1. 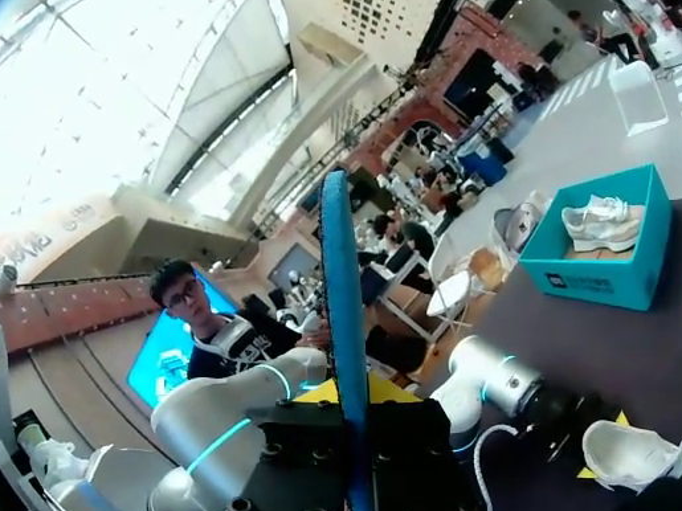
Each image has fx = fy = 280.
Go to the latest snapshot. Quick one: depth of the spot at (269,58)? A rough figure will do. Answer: roughly 6.3 m
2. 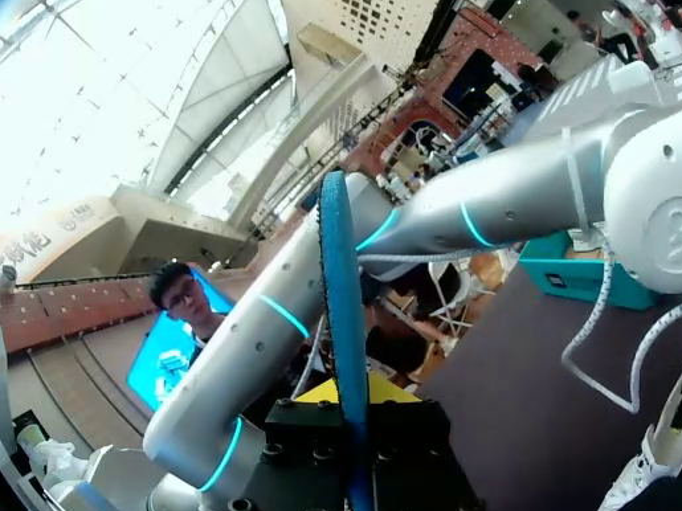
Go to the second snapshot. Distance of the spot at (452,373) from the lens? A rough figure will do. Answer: roughly 0.8 m
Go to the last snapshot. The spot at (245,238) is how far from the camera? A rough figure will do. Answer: roughly 8.0 m
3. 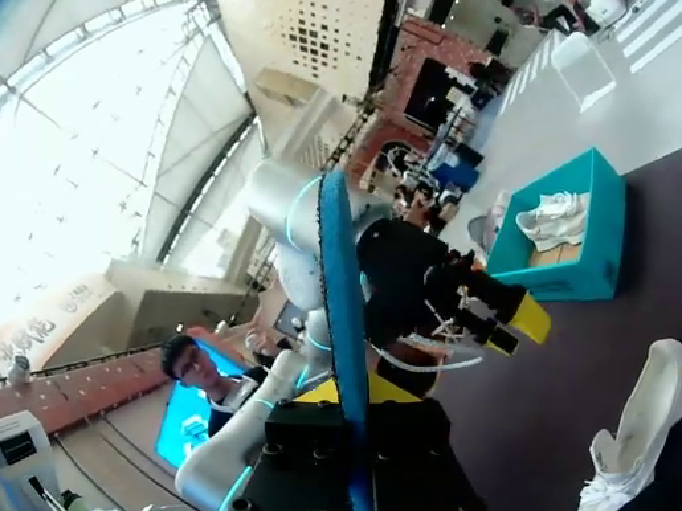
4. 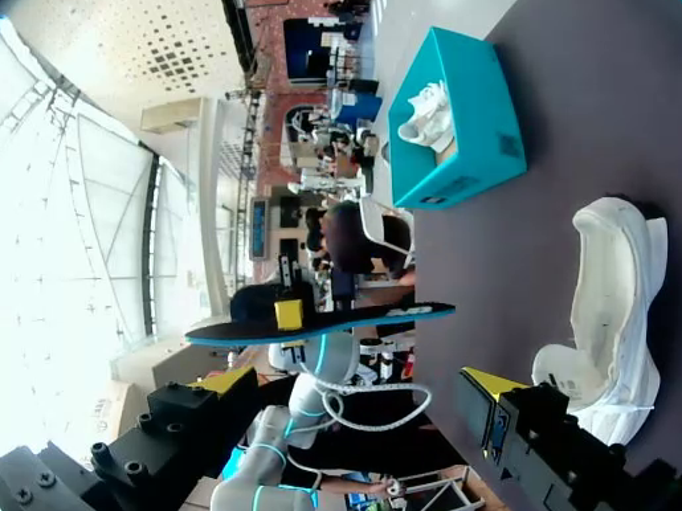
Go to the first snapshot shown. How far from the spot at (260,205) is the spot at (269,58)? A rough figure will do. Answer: roughly 4.4 m
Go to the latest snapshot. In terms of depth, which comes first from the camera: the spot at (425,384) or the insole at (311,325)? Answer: the insole at (311,325)
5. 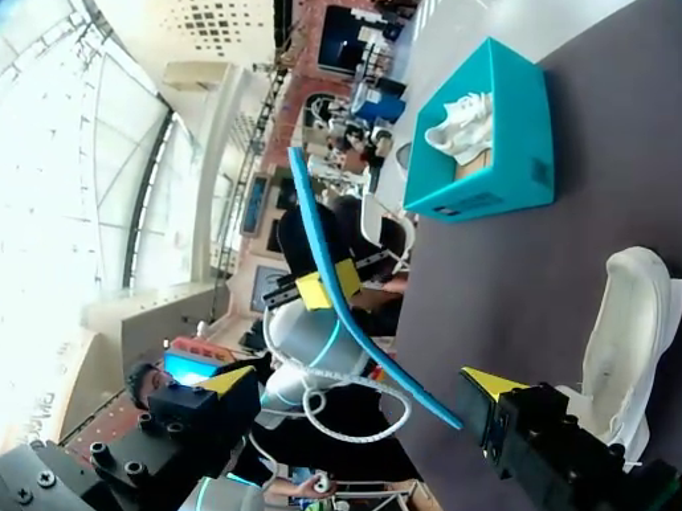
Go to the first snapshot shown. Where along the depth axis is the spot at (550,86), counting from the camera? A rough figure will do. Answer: roughly 4.0 m
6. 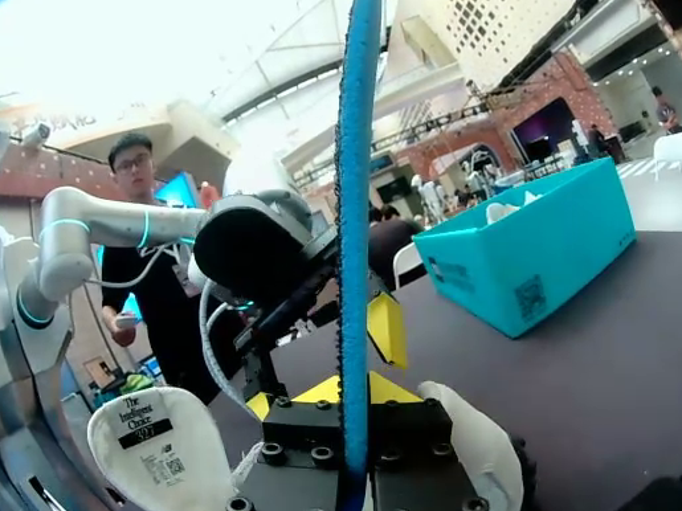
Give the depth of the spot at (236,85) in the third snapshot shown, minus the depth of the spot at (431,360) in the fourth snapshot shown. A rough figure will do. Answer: 6.0 m
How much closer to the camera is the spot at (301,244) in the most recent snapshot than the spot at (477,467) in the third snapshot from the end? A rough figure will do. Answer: 0.2 m
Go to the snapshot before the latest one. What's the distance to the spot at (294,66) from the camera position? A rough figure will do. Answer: roughly 6.0 m
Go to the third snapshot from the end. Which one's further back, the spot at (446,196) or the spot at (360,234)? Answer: the spot at (360,234)
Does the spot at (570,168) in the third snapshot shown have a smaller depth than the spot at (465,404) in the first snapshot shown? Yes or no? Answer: no
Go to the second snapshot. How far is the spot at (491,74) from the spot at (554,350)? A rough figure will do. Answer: roughly 7.1 m
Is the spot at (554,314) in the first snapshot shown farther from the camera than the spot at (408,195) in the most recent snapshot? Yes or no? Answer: no
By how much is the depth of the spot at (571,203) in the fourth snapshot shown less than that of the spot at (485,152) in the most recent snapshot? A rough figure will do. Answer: 5.7 m
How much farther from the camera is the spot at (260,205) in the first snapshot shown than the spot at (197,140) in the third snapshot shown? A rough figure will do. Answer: 1.4 m
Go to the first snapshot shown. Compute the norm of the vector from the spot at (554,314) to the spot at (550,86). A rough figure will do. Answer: roughly 6.7 m
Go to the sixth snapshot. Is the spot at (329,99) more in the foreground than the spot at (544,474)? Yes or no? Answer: no
